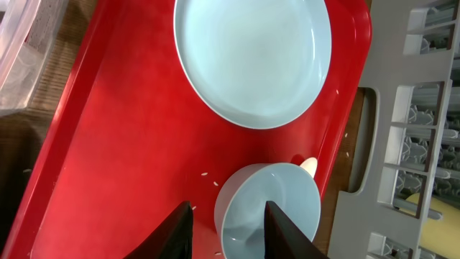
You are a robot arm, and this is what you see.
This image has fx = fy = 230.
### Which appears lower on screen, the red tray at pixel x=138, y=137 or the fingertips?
In the photo, the fingertips appear lower than the red tray at pixel x=138, y=137.

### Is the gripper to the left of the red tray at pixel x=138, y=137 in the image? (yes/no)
No

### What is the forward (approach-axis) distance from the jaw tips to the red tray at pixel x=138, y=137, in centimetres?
Roughly 11.4 centimetres ahead of the tips.

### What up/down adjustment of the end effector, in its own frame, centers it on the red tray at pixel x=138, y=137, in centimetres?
You'd move 2.5 centimetres down.

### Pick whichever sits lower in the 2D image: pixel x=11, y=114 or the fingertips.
The fingertips are lower in the 2D image.

